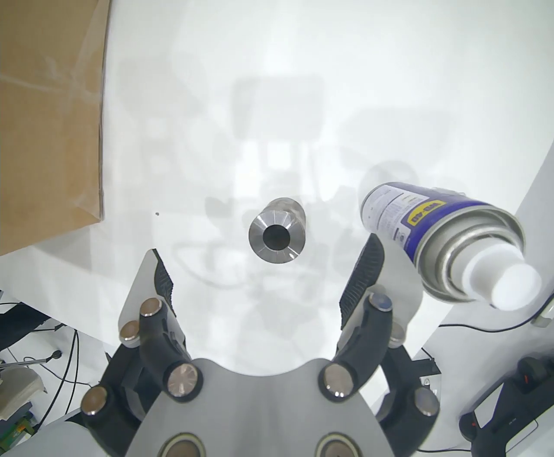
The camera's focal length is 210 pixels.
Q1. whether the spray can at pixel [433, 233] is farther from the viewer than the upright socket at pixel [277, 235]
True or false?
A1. false

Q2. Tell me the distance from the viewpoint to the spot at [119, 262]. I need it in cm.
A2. It's roughly 24.1cm from the lens.

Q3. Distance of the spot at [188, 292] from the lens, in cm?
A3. The camera is 23.6cm from the spot at [188, 292].

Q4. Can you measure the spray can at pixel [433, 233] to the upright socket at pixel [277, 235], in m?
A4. 0.086m

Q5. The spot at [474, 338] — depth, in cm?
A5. Somewhere near 83.5cm.

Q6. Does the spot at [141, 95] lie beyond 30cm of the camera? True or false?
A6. false

